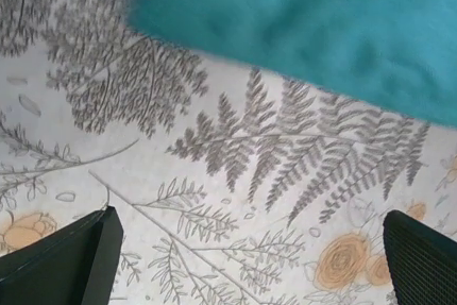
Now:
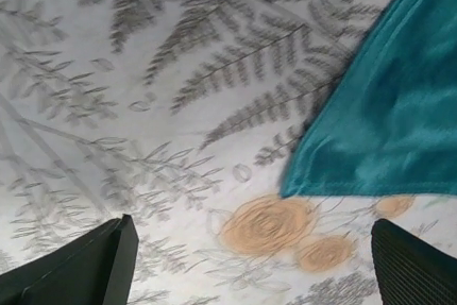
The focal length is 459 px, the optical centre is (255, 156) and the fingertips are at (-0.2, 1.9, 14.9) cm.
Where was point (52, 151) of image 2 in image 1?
[209, 262]
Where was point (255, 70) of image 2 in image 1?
[302, 170]
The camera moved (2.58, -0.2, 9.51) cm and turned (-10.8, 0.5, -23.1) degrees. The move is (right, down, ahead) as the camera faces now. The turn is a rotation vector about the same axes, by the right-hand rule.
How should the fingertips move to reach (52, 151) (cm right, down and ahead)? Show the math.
In image 1: (209, 262)
Lens distortion: small
With the camera's turn undone = (209, 262) rotated by (10.8, -0.5, 23.1) degrees = (186, 149)
Disparity in x = 186 - 52 = 134 px
Pixels from centre = 186 - 255 = -69 px
Depth = (focal length × move right - pixels from centre × move ahead) / disparity = (459 × 2.58 - (-69) × 9.51) / 134 = (1184.22 - (-656.19)) / 134 = 1840.41 / 134 = 13.7 cm
Right of the camera = (x - centre x) × depth / focal length = (52 - 255) × 13.7 / 459 = -6.1 cm
Down from the camera = (y - centre y) × depth / focal length = (151 - 156) × 13.7 / 459 = -0.1 cm
Offset = (right, down, depth) - fingertips = (-6.1, -0.1, 13.7) - (-0.2, 1.9, 14.9) = (-5.9, -2.0, -1.2) cm
Is that point where the fingertips would close? no
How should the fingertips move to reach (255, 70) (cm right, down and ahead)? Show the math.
In image 1: (302, 170)
Lens distortion: small
With the camera's turn undone = (302, 170) rotated by (10.8, -0.5, 23.1) degrees = (306, 102)
Disparity in x = 306 - 255 = 51 px
Pixels from centre = 306 - 255 = 51 px
Depth = (focal length × move right - pixels from centre × move ahead) / disparity = (459 × 2.58 - 51 × 9.51) / 51 = (1184.22 - 485.01) / 51 = 699.21 / 51 = 13.7 cm
Right of the camera = (x - centre x) × depth / focal length = (255 - 255) × 13.7 / 459 = 0.0 cm
Down from the camera = (y - centre y) × depth / focal length = (70 - 156) × 13.7 / 459 = -2.6 cm
Offset = (right, down, depth) - fingertips = (0.0, -2.6, 13.7) - (-0.2, 1.9, 14.9) = (0.2, -4.5, -1.2) cm
Is that point where the fingertips would close? no
